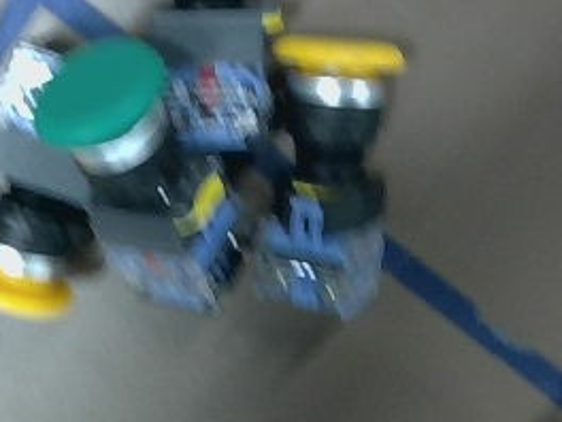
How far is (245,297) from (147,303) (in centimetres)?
3.3

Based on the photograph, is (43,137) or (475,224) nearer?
(43,137)

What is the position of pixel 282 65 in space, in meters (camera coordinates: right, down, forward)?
(0.000, -0.043, 0.290)

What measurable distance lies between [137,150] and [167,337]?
0.317 feet

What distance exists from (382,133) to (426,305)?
0.060 meters

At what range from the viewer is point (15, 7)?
1.006 ft

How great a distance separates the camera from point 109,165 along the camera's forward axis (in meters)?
0.264

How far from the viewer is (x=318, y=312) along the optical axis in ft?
1.095

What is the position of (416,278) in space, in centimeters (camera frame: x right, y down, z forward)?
(4.5, 2.2, 33.1)

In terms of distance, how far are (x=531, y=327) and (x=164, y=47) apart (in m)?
0.153

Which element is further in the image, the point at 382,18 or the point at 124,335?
the point at 124,335

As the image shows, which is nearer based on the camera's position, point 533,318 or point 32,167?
point 32,167

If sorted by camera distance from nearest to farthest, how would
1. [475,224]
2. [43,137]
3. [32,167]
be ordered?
1. [43,137]
2. [32,167]
3. [475,224]

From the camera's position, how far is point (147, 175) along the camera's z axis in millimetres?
268

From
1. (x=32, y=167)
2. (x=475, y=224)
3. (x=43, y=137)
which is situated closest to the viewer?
(x=43, y=137)

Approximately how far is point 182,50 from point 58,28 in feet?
0.168

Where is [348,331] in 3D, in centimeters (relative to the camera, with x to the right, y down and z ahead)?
(2.2, 4.0, 33.5)

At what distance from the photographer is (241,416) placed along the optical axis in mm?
343

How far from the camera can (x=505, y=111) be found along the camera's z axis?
316 millimetres

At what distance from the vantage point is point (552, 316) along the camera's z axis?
33.4cm

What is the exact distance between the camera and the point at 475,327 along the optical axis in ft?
1.097

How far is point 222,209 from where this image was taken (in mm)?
286

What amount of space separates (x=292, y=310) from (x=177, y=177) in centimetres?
8.0
